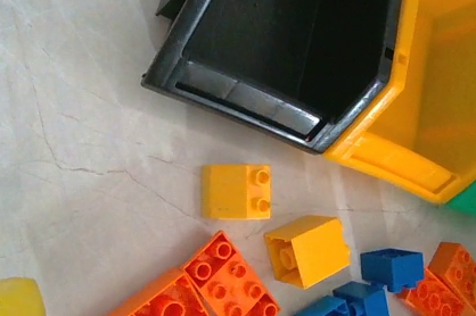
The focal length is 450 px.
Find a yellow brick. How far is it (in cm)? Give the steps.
Pixel: (308, 249)
Opposite edges: (271, 262), (344, 240)
Size in pixels = sqrt((344 - 271)^2 + (262 - 240)^2) = 76 px
True size: about 4.9 cm
Distance from the camera = focal length * true size / size in pixels = 450 * 4.9 / 76 = 29.0 cm
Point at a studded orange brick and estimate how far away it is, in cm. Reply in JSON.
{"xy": [454, 266], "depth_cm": 35.5}
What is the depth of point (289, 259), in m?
0.280
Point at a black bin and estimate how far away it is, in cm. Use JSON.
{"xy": [282, 9], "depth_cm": 31.6}
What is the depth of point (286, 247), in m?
0.282
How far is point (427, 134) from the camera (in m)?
0.362
